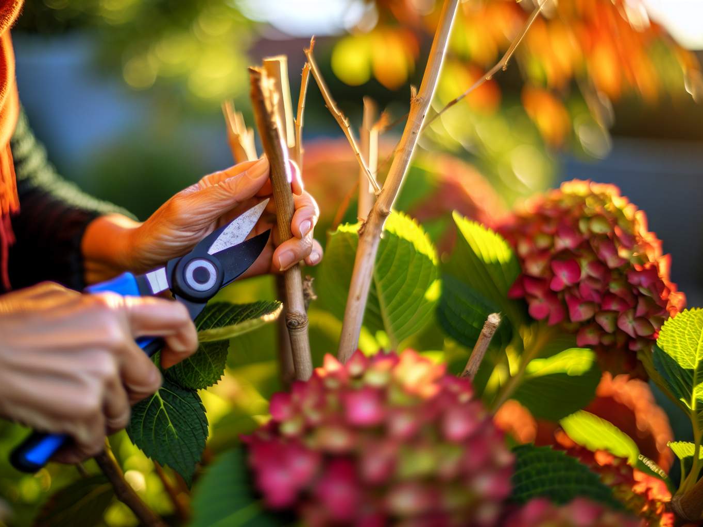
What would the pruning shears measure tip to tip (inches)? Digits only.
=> 8.0
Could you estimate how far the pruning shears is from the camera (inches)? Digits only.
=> 15.2
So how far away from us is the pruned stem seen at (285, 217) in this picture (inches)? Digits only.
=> 14.9
